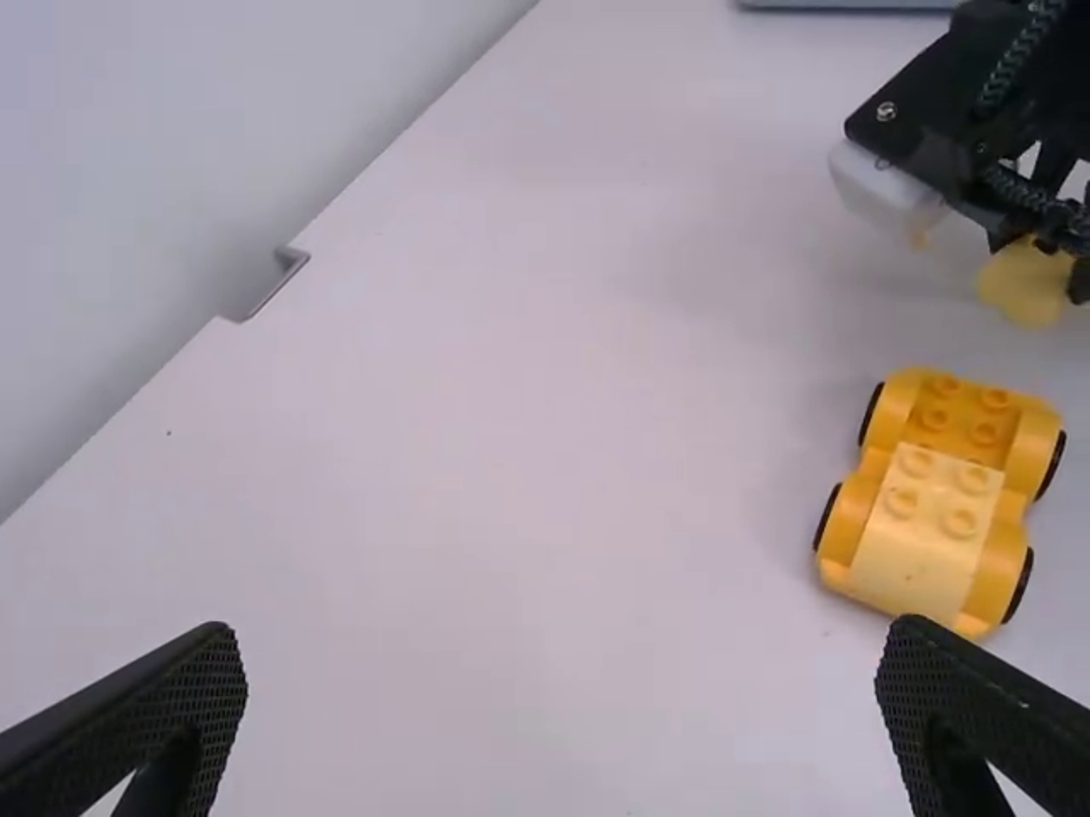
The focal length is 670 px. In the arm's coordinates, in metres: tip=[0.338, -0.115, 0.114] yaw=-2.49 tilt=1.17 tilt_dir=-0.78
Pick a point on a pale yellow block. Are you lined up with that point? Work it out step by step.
Pale yellow block: pixel (925, 535)
Spot straight below the gripper: below the picture
Gap right in the picture: about 0.080 m
Gap up in the picture: about 0.066 m
Picture right, in the arm's axes = (cos(yaw), sin(yaw)) = (cos(-2.49), sin(-2.49)) = (-0.795, -0.606)
Picture up, in the arm's axes = (-sin(yaw), cos(yaw)) = (0.606, -0.795)
Move = gap right * picture right + gap up * picture up = 0.080 * (-0.795, -0.606) + 0.066 * (0.606, -0.795) = (-0.024, -0.101) m
New position = tip + move = (0.338, -0.115) + (-0.024, -0.101) = (0.314, -0.216) m
Distance to move = sqrt((-0.024)^2 + (-0.101)^2) = 0.104 m
Lined up (within 0.02 m)? 0.104 >= 0.02, so no
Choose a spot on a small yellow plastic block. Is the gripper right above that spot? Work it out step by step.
Small yellow plastic block: pixel (1024, 281)
Spot straight below the gripper: below the picture
Gap right in the picture: about 0.159 m
Gap up in the picture: about 0.182 m
Picture right, in the arm's axes = (cos(yaw), sin(yaw)) = (cos(-2.49), sin(-2.49)) = (-0.795, -0.606)
Picture up, in the arm's axes = (-sin(yaw), cos(yaw)) = (0.606, -0.795)
Move = gap right * picture right + gap up * picture up = 0.159 * (-0.795, -0.606) + 0.182 * (0.606, -0.795) = (-0.016, -0.241) m
New position = tip + move = (0.338, -0.115) + (-0.016, -0.241) = (0.322, -0.356) m
Distance to move = sqrt((-0.016)^2 + (-0.241)^2) = 0.242 m
Lined up (within 0.02 m)? 0.242 >= 0.02, so no
